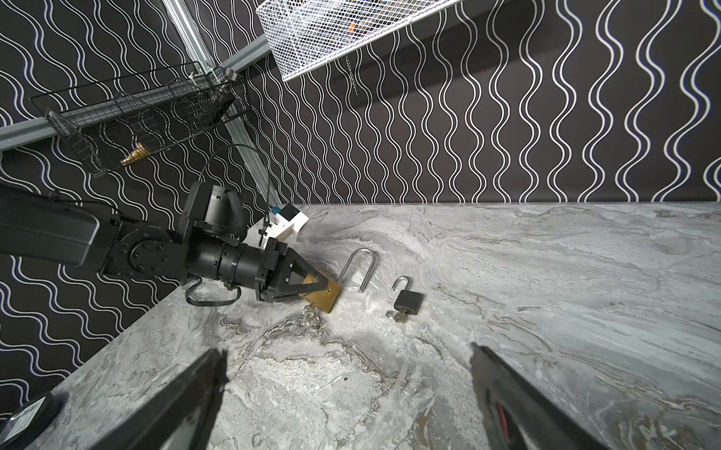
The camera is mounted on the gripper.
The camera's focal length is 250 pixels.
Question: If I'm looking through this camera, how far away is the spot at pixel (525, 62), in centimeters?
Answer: 38.0 centimeters

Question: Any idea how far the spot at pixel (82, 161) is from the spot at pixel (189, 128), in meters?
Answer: 0.241 meters

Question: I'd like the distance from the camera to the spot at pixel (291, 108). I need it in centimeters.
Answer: 67.5 centimeters

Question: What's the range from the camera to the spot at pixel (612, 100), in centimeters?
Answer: 35.1 centimeters

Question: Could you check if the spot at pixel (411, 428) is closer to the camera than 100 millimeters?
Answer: no

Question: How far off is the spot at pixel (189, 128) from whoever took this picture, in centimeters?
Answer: 69.6 centimeters

